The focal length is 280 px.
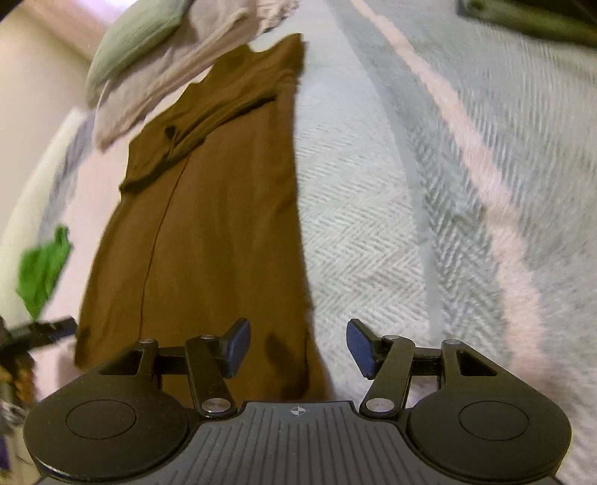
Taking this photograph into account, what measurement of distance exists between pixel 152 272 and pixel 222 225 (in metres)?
0.098

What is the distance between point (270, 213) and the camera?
0.684 ft

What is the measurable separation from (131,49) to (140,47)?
2.7cm

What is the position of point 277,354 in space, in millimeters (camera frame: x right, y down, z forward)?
(-14, 60, 164)

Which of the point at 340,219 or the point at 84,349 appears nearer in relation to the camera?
the point at 340,219

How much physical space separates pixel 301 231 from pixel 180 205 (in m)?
0.155

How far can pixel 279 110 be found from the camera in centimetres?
25.7

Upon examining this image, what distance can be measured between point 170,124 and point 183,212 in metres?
0.243

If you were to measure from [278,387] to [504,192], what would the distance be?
0.604 feet

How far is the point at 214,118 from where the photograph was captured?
31.3 centimetres

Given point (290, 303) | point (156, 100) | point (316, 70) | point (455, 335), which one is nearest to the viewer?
point (455, 335)

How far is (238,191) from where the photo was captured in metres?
0.233

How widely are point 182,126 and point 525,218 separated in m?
0.431

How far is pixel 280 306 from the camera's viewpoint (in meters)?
0.176

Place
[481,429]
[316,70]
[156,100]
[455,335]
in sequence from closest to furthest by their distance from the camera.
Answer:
[481,429] → [455,335] → [316,70] → [156,100]

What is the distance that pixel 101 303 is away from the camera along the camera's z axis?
0.295 meters

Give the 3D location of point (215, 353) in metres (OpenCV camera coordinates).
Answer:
(-0.030, 0.034, 0.090)

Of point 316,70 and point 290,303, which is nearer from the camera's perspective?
point 290,303

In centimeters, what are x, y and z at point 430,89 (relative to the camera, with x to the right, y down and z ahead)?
(11.3, -14.6, 18.8)

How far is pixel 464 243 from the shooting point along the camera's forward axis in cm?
13.8

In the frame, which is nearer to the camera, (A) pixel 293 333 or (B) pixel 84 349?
(A) pixel 293 333

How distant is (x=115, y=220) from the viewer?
1.161 ft

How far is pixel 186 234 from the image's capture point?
243mm
